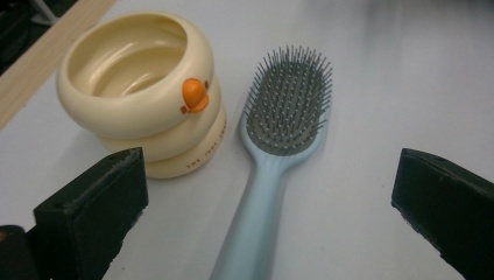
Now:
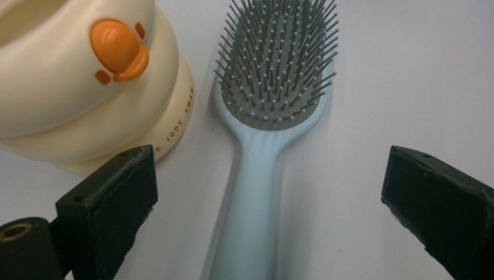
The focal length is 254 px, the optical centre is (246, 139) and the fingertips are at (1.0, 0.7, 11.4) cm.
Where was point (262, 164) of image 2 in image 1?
[270, 180]
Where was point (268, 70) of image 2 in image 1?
[280, 114]
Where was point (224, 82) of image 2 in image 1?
[249, 118]
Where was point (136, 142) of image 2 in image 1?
[186, 153]
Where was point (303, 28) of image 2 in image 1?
[307, 87]
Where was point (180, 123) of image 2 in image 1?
[215, 144]
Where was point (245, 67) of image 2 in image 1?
[264, 110]
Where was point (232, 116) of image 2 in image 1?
[252, 142]
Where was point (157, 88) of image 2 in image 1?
[206, 119]
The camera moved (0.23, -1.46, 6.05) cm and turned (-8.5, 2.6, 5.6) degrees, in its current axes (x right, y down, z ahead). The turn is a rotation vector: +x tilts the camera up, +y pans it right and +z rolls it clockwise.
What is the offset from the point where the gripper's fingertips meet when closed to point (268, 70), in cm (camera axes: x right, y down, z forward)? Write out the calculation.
Same point in image 1: (280, 114)
Lens distortion: small
With the camera's turn undone = (280, 114) rotated by (8.5, -2.6, -5.6) degrees = (265, 73)
Parallax in x = 265 − 268 = -3 px, too small to triangulate
Estimated depth ≈ 15.1 cm
Right of the camera = (x − centre x) × depth / focal length = (268 − 246) × 15.1 / 254 = 1.3 cm
Down from the camera = (y − centre y) × depth / focal length = (70 − 139) × 15.1 / 254 = -4.1 cm
From the fingertips = (right, down, depth) − fingertips = (1.3, -4.1, 15.1) − (1.0, 0.7, 11.4) = (0.3, -4.8, 3.7) cm
Is that point where the fingertips would close? no
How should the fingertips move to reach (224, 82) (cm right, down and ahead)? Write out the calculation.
Same point in image 1: (249, 118)
Lens distortion: small, but the point shifts too little to triangulate reliably
Estimated depth ≈ 15.5 cm
Right of the camera = (x − centre x) × depth / focal length = (224 − 246) × 15.5 / 254 = -1.3 cm
Down from the camera = (y − centre y) × depth / focal length = (82 − 139) × 15.5 / 254 = -3.5 cm
From the fingertips = (right, down, depth) − fingertips = (-1.3, -3.5, 15.5) − (1.0, 0.7, 11.4) = (-2.3, -4.2, 4.1) cm
Is that point where the fingertips would close? no
